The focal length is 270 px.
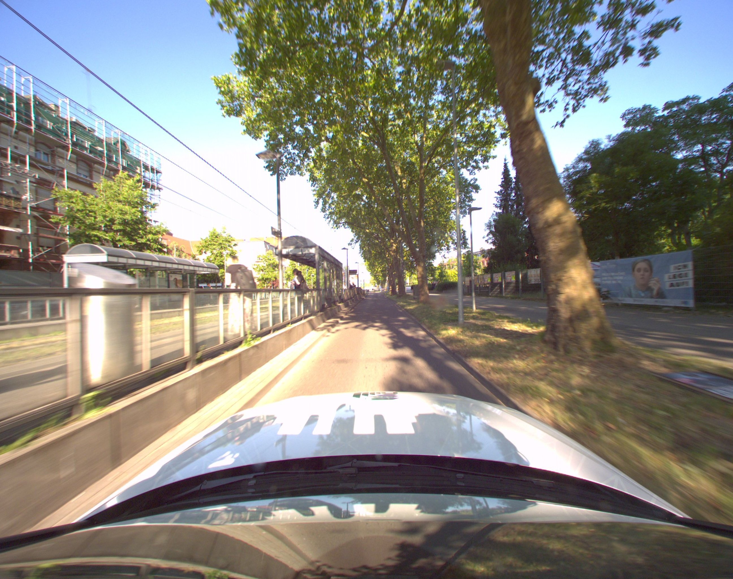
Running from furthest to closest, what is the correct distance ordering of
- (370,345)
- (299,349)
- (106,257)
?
1. (106,257)
2. (370,345)
3. (299,349)

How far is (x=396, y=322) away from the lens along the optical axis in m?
11.7

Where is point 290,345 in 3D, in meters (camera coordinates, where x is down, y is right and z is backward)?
(1.35, -1.93, -6.52)

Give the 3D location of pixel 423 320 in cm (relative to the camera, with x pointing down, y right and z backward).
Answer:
(127, 203, -1070)

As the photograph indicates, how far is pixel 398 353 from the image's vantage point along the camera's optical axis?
20.5 ft

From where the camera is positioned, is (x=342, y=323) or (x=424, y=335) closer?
(x=424, y=335)

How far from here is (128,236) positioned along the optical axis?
2390cm

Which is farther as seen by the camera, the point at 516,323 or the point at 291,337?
the point at 516,323

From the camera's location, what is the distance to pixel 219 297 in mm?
3857

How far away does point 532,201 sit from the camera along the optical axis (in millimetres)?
4837

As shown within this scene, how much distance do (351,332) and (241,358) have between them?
5.04m

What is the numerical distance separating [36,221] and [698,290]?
140 feet

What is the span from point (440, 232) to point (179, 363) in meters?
26.8

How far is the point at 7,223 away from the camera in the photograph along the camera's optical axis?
2065 cm

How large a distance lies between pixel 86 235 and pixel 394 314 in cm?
2532

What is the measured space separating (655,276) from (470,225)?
6.54 metres

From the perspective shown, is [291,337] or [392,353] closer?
[392,353]

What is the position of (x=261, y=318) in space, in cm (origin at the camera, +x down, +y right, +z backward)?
(60, -218, -543)

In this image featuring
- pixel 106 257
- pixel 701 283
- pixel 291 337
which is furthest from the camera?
pixel 106 257

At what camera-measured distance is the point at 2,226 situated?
20.2 meters

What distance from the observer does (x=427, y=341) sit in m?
7.48

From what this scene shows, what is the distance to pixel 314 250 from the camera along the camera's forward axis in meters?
11.4

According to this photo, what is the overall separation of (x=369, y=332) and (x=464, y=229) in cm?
2520
